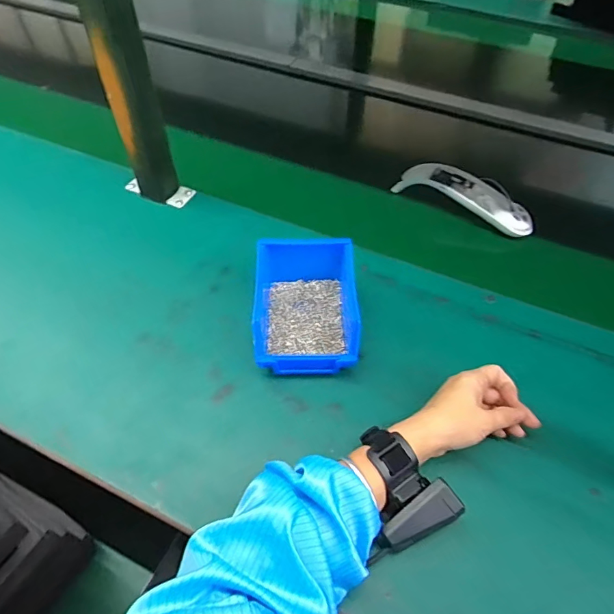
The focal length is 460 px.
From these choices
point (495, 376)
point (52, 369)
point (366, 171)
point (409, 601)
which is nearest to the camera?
point (409, 601)

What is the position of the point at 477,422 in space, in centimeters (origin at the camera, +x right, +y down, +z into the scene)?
(15.2, 10.4, 41.3)

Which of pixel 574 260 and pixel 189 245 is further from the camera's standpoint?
pixel 574 260

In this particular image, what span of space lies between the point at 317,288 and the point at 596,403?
33.1 cm

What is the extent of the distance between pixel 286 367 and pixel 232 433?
8.6 centimetres

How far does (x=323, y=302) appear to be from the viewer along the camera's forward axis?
544 mm

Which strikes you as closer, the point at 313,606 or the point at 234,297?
the point at 313,606

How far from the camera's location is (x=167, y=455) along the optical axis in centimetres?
45.8

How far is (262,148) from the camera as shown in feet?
5.315

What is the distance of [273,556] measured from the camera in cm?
33.1

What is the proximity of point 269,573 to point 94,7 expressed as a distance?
1.782ft

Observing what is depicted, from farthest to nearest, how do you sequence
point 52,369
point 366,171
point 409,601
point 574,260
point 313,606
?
point 366,171, point 574,260, point 52,369, point 409,601, point 313,606

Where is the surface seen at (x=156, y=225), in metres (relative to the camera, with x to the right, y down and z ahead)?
(-0.205, -0.111, 0.625)

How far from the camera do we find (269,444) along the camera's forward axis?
46.3 centimetres

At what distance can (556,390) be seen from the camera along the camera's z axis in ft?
1.655

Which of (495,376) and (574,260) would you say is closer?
(495,376)

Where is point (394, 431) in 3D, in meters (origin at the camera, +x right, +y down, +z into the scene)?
(0.077, 0.109, 0.405)

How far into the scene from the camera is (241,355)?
50.4 cm

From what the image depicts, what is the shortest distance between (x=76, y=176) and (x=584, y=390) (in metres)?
0.727

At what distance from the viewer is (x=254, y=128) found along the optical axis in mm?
1586

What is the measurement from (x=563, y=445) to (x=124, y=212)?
601 millimetres

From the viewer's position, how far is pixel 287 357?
473mm

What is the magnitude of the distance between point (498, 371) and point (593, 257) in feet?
1.082
